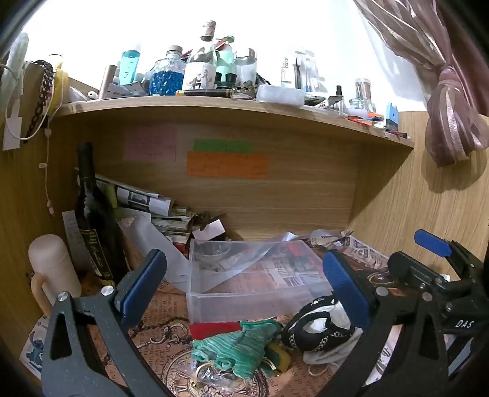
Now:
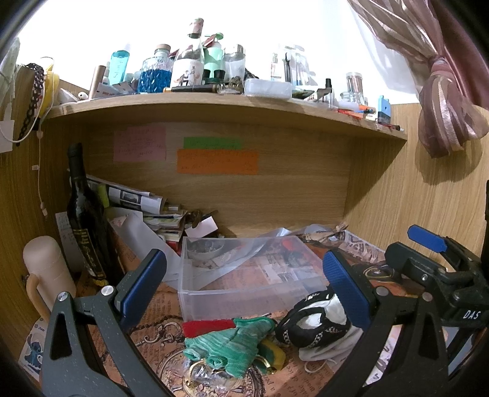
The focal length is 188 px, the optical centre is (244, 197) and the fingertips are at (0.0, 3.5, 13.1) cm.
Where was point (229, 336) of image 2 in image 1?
[237, 338]
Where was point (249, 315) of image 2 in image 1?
[255, 318]
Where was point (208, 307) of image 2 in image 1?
[215, 309]
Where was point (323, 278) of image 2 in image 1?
[327, 282]
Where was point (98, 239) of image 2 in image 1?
[107, 239]
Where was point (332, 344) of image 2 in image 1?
[336, 348]
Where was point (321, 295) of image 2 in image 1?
[326, 300]
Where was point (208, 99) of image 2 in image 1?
[221, 104]
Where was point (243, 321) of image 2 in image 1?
[249, 324]
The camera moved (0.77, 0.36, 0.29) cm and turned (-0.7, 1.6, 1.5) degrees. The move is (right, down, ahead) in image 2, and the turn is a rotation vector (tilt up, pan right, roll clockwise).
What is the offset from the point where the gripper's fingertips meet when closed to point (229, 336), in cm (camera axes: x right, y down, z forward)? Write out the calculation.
Match in image 1: (237, 338)
Lens distortion: too large to triangulate
Depth by eye ≈ 16.4 cm
Right of the camera ≈ -1.6 cm
Down from the camera ≈ 15.3 cm
Offset = (right, down, depth) - fingertips = (-1.6, 15.3, 16.4) - (0.0, 3.5, 13.1) = (-1.6, 11.8, 3.3) cm
Would the fingertips close on that exact spot? no
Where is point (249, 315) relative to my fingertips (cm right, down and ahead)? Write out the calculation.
Match in image 1: (255, 318)
Lens distortion: too large to triangulate
Depth by eye ≈ 26.7 cm
Right of the camera ≈ 0.8 cm
Down from the camera ≈ 19.6 cm
Offset = (right, down, depth) - fingertips = (0.8, 19.6, 26.7) - (0.0, 3.5, 13.1) = (0.8, 16.1, 13.6) cm
Would the fingertips close on that exact spot? no
